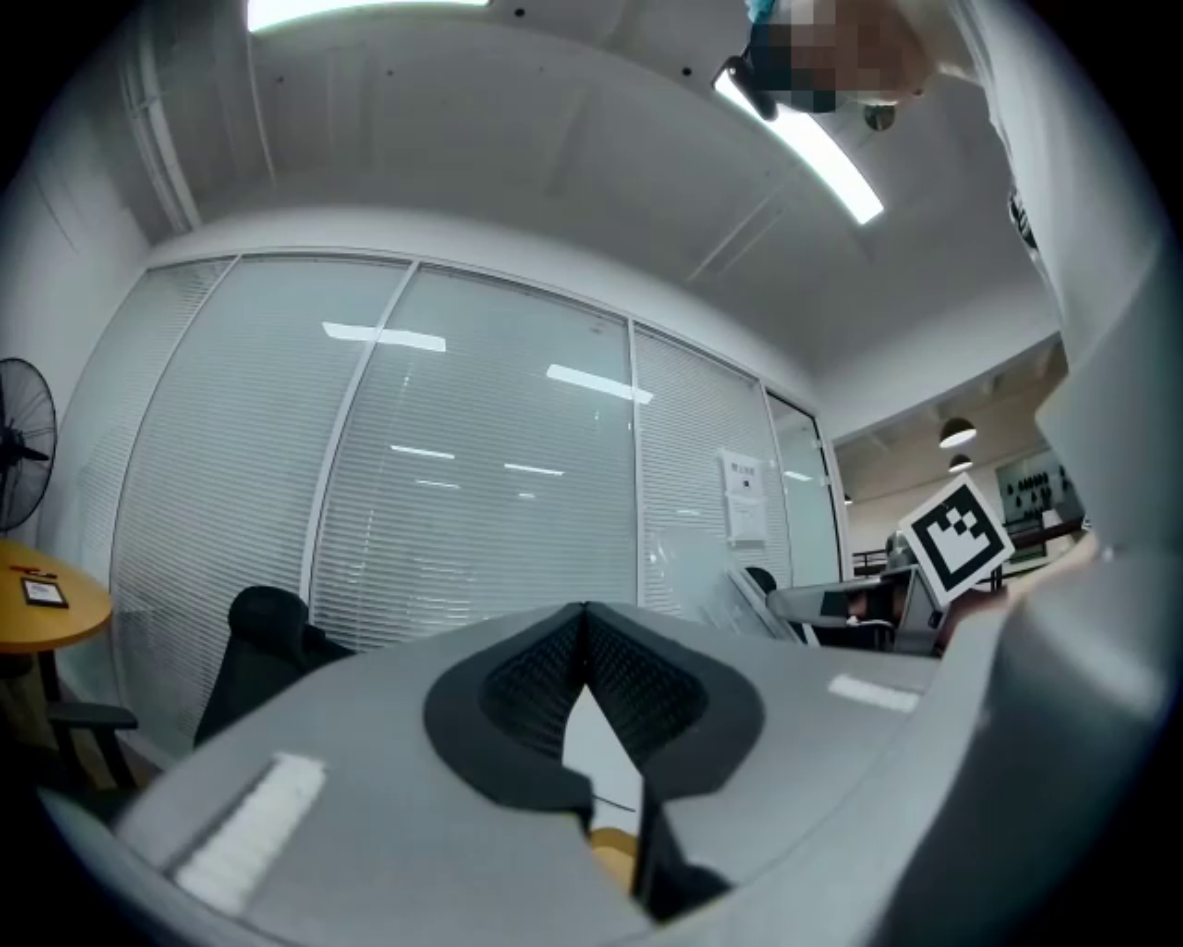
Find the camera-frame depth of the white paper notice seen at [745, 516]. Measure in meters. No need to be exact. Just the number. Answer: 1.35
